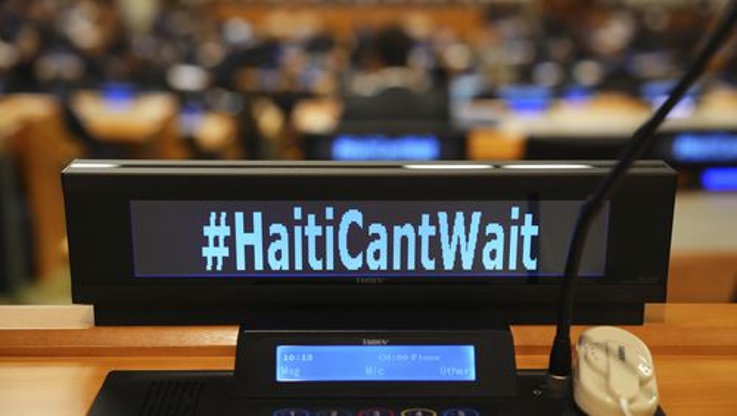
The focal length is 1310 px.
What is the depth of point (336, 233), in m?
0.677
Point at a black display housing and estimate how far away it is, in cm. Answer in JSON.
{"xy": [358, 298], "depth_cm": 68.8}
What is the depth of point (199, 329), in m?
0.707
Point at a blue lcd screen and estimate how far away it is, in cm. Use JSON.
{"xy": [375, 363], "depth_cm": 66.8}
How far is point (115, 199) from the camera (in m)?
0.675
